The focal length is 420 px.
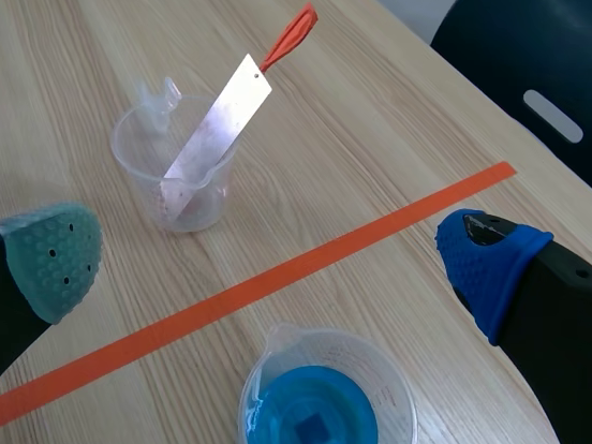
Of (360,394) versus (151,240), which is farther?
(151,240)

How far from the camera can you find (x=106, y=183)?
0.398 m

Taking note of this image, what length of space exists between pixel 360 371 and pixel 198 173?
20.2 centimetres

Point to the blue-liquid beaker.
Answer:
(324, 408)

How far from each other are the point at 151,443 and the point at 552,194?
44.2cm

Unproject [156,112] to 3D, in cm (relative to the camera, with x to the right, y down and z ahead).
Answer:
(-11.6, -9.1, 34.8)

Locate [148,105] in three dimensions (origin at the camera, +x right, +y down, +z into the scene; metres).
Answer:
(-0.120, -0.095, 0.342)

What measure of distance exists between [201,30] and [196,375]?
0.438m

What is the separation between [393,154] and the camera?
0.453 metres

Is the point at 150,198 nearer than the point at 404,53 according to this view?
Yes

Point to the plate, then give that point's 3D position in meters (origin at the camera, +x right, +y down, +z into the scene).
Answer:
[212, 134], at (-0.067, -0.071, 0.341)

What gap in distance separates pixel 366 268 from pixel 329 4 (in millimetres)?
438

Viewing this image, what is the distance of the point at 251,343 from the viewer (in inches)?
12.88

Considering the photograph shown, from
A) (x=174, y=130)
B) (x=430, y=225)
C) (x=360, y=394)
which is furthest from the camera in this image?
(x=430, y=225)

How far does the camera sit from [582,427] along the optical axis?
0.236 feet

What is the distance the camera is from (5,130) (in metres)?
0.421

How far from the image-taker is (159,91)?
475 mm

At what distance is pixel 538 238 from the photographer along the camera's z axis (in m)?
0.085

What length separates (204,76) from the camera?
49.6 centimetres
